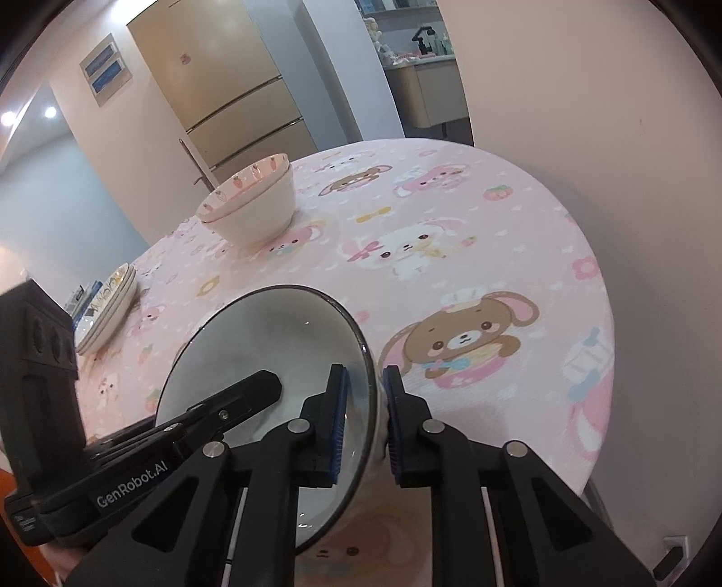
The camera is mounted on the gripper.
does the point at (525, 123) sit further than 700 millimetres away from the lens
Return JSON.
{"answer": false}
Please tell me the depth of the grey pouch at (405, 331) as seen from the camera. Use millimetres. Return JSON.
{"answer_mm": null}
